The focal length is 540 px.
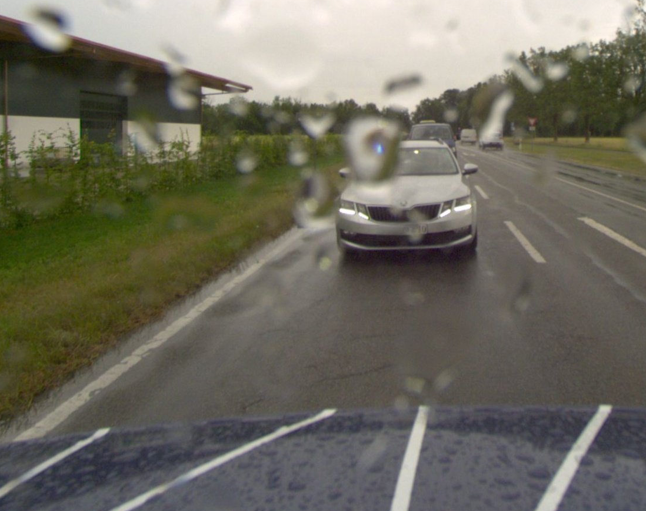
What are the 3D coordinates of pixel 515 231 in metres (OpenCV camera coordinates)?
(3.18, -0.36, 8.47)

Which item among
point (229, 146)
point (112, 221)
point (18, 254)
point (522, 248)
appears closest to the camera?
point (522, 248)

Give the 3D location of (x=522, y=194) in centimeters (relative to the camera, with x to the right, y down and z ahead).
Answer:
(512, -148, 1301)

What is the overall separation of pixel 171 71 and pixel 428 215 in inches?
1677

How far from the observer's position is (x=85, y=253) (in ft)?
34.2

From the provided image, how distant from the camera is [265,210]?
12438 mm

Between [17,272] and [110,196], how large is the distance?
450cm

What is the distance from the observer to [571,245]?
731 cm

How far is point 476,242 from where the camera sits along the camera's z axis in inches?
287

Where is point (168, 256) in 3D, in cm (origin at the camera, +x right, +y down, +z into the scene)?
(-200, -6, 802)

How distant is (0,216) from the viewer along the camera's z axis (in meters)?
10.7

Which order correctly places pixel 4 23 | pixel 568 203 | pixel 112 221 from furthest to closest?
pixel 4 23
pixel 112 221
pixel 568 203

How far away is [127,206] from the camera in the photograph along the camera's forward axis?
47.4ft

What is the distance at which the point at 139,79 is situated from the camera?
150 ft

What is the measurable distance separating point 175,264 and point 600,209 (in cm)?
802

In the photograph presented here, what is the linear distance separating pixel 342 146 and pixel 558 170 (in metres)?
28.1

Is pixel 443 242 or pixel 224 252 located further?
pixel 224 252

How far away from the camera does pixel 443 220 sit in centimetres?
639

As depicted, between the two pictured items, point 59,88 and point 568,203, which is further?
point 59,88

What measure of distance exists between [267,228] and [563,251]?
477 centimetres

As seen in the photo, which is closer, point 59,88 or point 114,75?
point 59,88

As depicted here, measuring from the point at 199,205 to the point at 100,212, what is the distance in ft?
8.58

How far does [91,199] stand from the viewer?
13450 mm
